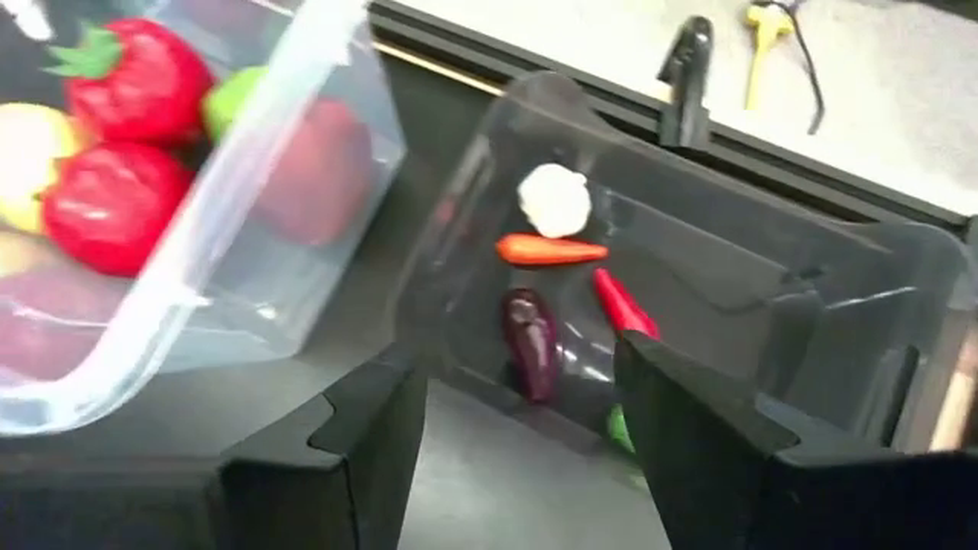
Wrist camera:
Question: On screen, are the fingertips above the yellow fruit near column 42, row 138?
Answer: No.

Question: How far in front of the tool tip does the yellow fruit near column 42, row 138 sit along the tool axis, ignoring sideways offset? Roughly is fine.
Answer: Estimated 17 centimetres.

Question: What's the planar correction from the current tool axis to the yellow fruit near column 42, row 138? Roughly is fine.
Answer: Move the gripper 24 centimetres to the left and 3 centimetres up.

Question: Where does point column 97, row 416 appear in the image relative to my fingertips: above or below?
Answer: In the image, point column 97, row 416 is below the fingertips.

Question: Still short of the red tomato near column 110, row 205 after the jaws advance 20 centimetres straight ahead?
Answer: No

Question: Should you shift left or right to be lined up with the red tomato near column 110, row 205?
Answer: Should be left.

